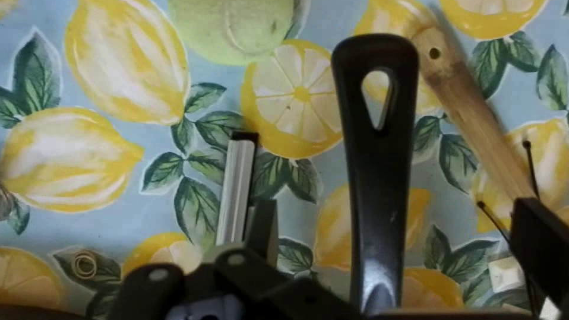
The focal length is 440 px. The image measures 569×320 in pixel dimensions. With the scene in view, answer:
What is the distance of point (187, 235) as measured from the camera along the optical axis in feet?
0.992

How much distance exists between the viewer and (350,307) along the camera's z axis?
89mm

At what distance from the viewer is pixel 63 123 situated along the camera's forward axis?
288 mm

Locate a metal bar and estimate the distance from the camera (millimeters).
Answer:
[235, 193], 292 millimeters

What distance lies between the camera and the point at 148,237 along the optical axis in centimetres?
30.3

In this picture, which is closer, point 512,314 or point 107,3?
point 512,314

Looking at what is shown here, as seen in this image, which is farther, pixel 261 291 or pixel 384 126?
pixel 384 126

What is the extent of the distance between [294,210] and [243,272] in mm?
190

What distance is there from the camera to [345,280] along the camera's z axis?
1.024 ft

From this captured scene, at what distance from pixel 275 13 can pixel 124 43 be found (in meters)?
0.109

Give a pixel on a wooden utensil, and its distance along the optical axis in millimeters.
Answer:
(467, 110), 285 millimeters

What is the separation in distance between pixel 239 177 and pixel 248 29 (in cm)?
10.4

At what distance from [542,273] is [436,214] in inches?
6.98

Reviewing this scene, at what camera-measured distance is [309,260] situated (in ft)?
1.008

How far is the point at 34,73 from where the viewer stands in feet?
0.924

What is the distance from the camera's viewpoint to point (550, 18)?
28.1cm

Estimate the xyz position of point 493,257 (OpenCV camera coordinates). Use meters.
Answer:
(0.157, 0.073, 0.318)

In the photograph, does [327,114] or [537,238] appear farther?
[327,114]

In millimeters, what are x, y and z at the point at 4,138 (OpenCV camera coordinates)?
(-176, -14, 289)

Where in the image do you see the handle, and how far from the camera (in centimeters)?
(381, 168), 18.2 centimeters
